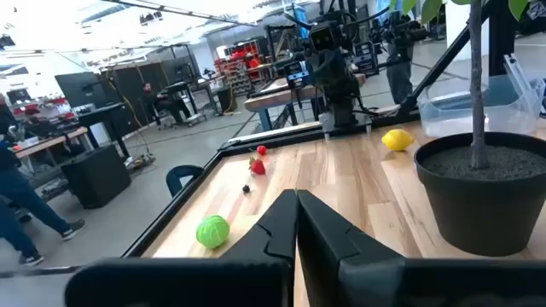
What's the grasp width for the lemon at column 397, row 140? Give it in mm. 41mm, roughly.
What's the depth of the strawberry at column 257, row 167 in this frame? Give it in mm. About 617mm.
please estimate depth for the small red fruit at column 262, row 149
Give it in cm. About 72.5cm.
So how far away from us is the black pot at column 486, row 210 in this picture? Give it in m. Looks like 0.248m.
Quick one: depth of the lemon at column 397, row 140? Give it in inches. Its depth is about 20.7in.
